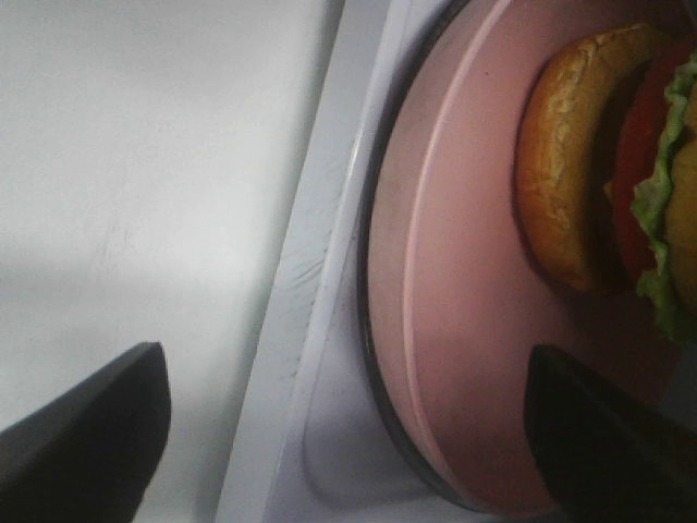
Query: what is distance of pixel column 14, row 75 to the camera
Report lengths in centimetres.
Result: Around 15.4 centimetres.
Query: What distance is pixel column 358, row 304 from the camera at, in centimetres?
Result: I'd say 18.2 centimetres.
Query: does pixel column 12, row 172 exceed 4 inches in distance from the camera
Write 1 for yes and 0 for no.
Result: 1
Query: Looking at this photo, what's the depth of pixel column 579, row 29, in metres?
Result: About 0.221 metres.
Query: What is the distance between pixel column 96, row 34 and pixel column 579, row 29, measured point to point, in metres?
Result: About 0.180 metres apart.
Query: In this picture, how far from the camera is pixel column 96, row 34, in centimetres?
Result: Roughly 16.6 centimetres.
